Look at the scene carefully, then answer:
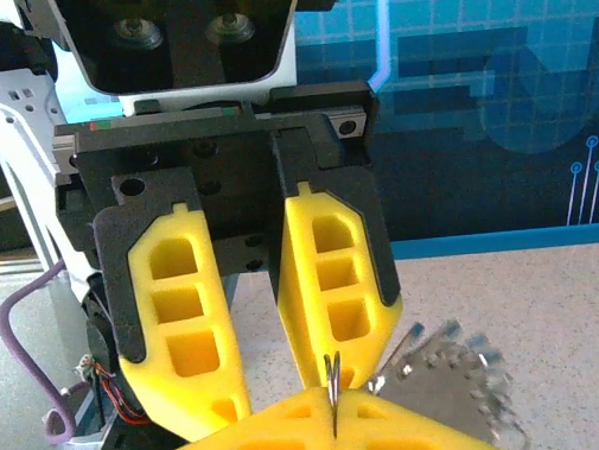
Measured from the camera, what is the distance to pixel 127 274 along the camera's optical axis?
11.1 cm

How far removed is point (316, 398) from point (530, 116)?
692 mm

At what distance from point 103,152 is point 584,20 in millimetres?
695

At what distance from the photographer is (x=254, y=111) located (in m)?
0.157

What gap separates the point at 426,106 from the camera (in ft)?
2.156

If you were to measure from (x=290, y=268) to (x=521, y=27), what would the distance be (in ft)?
2.067

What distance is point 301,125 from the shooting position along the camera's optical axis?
0.138 m

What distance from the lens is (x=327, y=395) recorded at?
8.4 cm

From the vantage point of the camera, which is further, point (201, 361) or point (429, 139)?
point (429, 139)

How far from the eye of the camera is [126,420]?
0.412m

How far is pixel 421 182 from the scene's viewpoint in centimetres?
70.5

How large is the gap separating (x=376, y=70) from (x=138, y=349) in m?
0.603

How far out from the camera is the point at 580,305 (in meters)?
0.523

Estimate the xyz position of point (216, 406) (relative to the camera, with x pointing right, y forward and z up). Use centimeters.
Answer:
(-1.9, 10.5, -4.1)

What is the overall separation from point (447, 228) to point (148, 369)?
68.8cm

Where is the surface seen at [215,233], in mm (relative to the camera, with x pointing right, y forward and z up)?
(-28, 156, -3)

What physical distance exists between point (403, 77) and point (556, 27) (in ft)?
0.701

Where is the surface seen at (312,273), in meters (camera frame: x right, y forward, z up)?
(0.003, 0.118, -0.012)

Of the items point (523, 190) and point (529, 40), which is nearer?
point (529, 40)

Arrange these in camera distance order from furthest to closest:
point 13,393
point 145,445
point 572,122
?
point 572,122 > point 13,393 > point 145,445

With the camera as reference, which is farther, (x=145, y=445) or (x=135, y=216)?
(x=145, y=445)

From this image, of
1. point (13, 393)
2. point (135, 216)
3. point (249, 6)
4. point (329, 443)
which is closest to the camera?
point (329, 443)

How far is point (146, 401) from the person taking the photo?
0.106m
